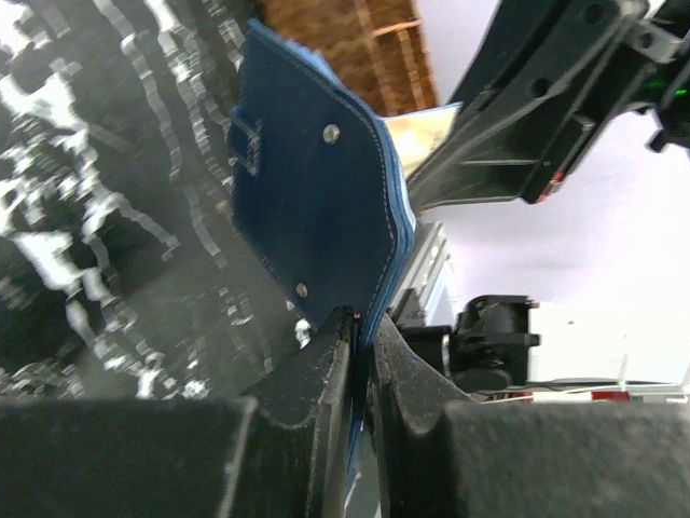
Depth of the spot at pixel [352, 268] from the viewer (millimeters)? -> 141 millimeters or so.
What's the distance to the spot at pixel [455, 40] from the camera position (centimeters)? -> Approximately 60.2 centimeters.
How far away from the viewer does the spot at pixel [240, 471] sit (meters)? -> I'd say 0.039 meters.
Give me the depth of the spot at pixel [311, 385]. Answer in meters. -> I'd estimate 0.085 meters.
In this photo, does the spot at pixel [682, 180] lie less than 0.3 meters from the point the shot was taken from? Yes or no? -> no
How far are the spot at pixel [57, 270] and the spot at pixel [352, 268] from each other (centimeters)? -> Close to 13.8 centimeters.
